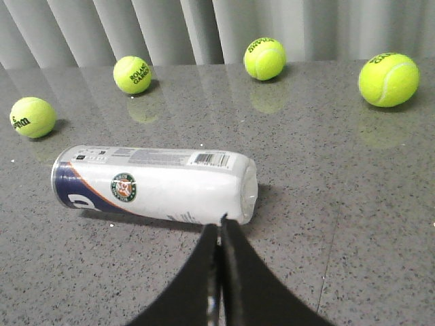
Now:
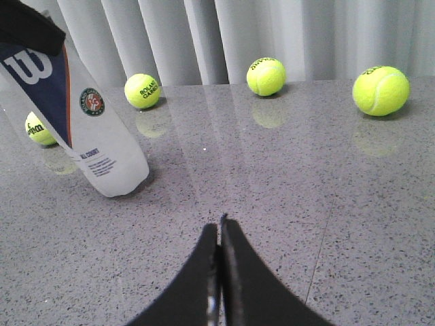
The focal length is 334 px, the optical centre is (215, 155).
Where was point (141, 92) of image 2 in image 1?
[131, 77]
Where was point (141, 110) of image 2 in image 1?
[132, 95]
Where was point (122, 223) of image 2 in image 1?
[119, 233]
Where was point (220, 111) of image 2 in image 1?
[217, 98]
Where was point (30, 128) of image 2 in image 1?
[15, 121]
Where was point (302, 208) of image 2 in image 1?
[307, 217]
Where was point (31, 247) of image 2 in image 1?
[26, 260]
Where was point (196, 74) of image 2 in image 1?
[190, 53]
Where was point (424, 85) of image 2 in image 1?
[432, 69]
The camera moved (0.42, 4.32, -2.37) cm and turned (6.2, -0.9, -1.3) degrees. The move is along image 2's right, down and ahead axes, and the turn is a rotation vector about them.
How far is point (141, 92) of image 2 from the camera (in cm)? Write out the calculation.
Same point in image 1: (131, 77)
Lens distortion: small
With the camera's turn undone = (131, 77) rotated by (-6.2, 0.9, 1.3) degrees = (139, 113)
Parallax in y = 113 - 92 = 21 px
Pixels from centre = 113 - 155 = -42 px
Depth = (focal length × move down - pixels from centre × move ahead) / parallax = (334 × 4.32 - (-42) × (-2.37)) / 21 = (1442.88 - 99.54) / 21 = 1343.34 / 21 = 64.0 cm
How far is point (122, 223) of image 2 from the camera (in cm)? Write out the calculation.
Same point in image 1: (119, 233)
Lens distortion: small
With the camera's turn undone = (119, 233) rotated by (-6.2, 0.9, 1.3) degrees = (120, 270)
Parallax in y = 270 - 223 = 47 px
Pixels from centre = 270 - 155 = 115 px
Depth = (focal length × move down - pixels from centre × move ahead) / parallax = (334 × 4.32 - 115 × (-2.37)) / 47 = (1442.88 - (-272.55)) / 47 = 1715.43 / 47 = 36.5 cm
